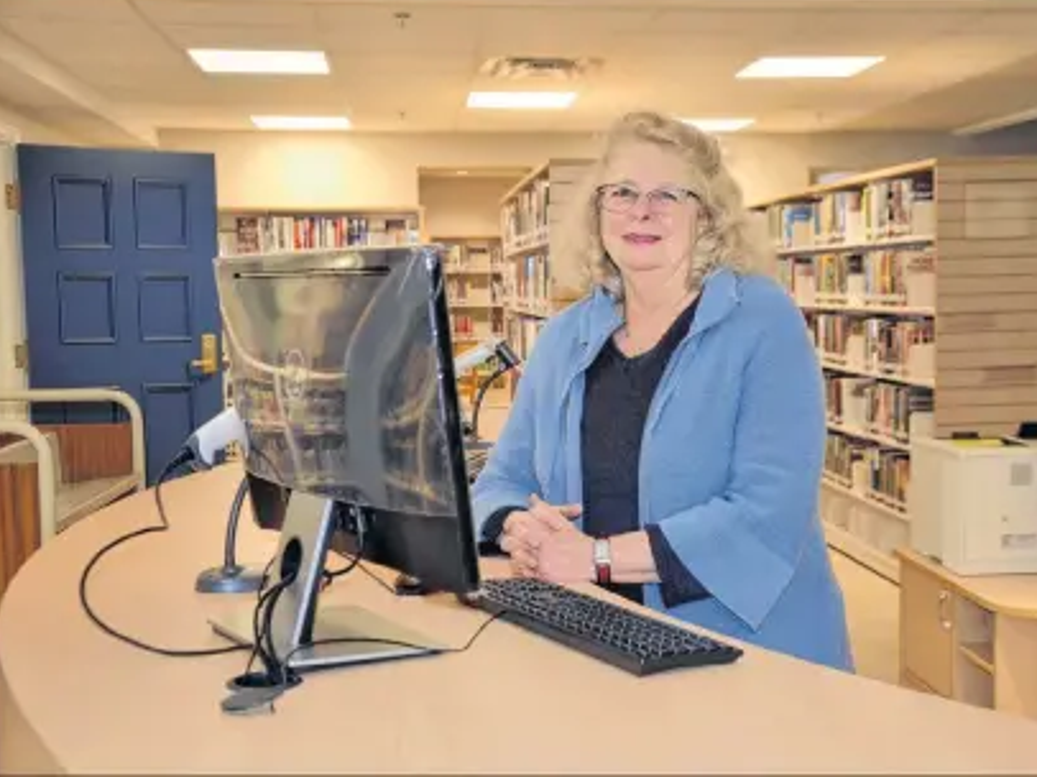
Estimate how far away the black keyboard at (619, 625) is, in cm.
149.5
